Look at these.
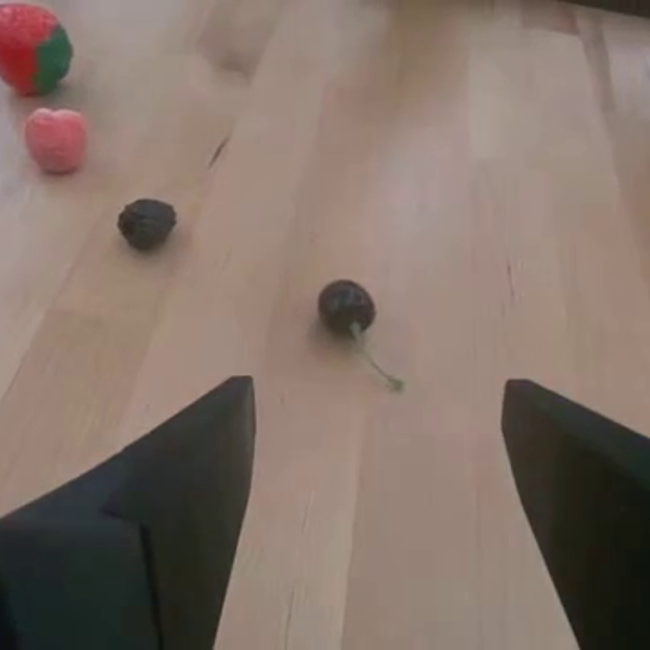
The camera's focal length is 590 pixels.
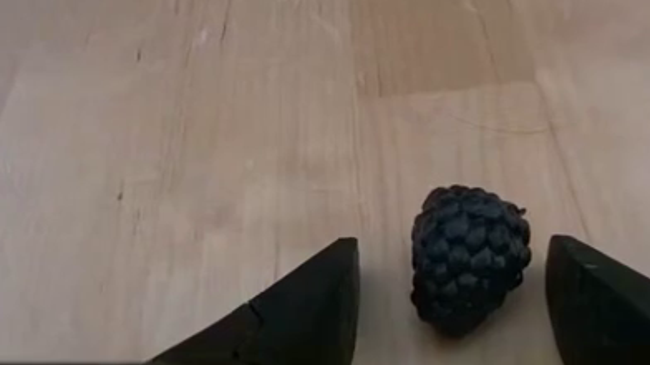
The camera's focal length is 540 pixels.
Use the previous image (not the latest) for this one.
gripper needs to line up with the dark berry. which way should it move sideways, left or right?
left
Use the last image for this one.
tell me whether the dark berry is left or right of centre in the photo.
right
